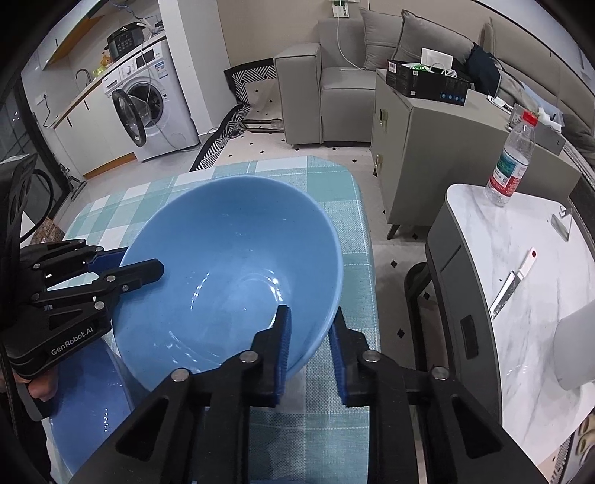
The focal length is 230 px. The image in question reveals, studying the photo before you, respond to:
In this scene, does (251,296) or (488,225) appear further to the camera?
(488,225)

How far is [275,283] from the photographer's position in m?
0.19

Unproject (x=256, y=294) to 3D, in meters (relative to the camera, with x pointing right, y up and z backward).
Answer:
(-0.045, -0.033, -0.194)

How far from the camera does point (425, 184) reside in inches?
19.95

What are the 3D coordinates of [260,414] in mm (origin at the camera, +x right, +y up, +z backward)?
(-40, -131, -153)

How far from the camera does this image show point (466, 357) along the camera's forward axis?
12.09 inches

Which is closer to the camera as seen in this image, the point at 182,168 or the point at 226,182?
the point at 226,182

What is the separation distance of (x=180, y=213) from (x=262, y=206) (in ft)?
0.24

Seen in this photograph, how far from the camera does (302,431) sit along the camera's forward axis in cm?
14.3

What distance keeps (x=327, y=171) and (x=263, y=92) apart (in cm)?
169.6

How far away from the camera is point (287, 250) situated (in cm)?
18.1

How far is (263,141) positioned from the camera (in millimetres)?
1218

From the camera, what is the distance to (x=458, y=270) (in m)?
0.36

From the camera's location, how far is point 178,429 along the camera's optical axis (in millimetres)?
42

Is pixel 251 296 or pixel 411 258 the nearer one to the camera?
pixel 251 296

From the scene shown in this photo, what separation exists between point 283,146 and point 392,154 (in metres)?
0.79

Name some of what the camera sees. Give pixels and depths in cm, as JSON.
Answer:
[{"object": "washing machine", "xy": [156, 100], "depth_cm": 94.0}]

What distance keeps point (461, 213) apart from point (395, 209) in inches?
10.03
